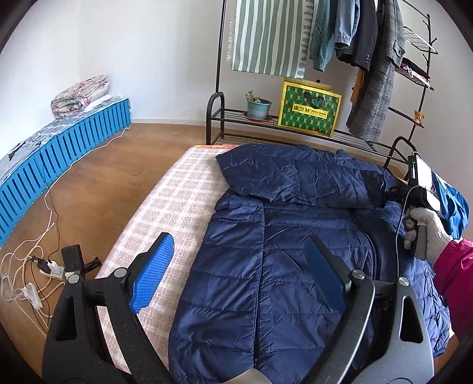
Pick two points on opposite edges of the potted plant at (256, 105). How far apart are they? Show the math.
Physical span: about 12.9 cm
Edge pixels: (247, 103), (269, 109)
Span in pixels = sqrt((269 - 247)^2 + (109 - 103)^2) = 23 px
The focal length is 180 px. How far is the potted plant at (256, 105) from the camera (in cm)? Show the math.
Depth = focal length * physical span / span in pixels = 180 * 12.9 / 23 = 101.0 cm
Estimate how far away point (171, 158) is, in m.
1.102
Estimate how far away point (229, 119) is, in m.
1.053
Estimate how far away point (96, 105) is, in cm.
129.5
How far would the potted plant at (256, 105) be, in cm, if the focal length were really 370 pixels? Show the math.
Depth = focal length * physical span / span in pixels = 370 * 12.9 / 23 = 207.5 cm
